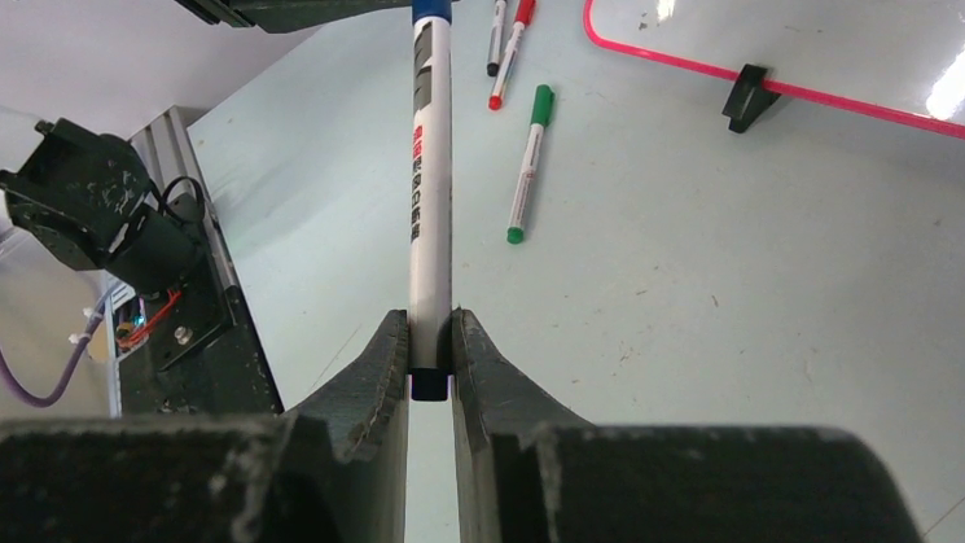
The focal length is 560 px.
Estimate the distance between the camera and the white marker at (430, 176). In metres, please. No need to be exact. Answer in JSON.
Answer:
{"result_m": 0.14}
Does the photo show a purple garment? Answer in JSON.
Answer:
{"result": false}
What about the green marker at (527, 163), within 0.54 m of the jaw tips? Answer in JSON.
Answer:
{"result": true}
